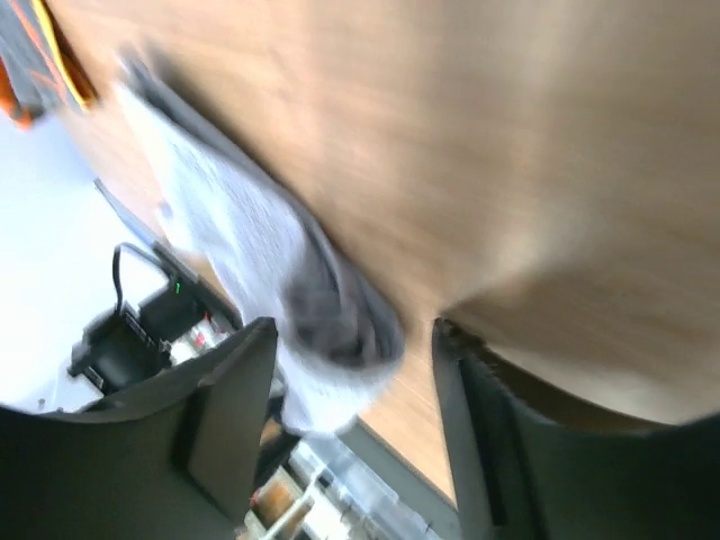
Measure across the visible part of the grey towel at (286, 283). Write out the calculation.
Physical size ≈ 15.5 cm
Opposite edges: (161, 81), (364, 408)
Apparent size = √((364 − 161)² + (408 − 81)²) = 385 px
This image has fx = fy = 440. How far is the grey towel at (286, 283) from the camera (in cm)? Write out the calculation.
Distance from the camera = focal length × physical size / apparent size = 440 × 15.5 / 385 = 17.7 cm
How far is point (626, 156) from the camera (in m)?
0.07
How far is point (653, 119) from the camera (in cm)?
6.2
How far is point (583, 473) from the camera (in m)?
0.05
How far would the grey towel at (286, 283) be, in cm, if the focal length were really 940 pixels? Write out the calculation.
Distance from the camera = focal length × physical size / apparent size = 940 × 15.5 / 385 = 37.8 cm
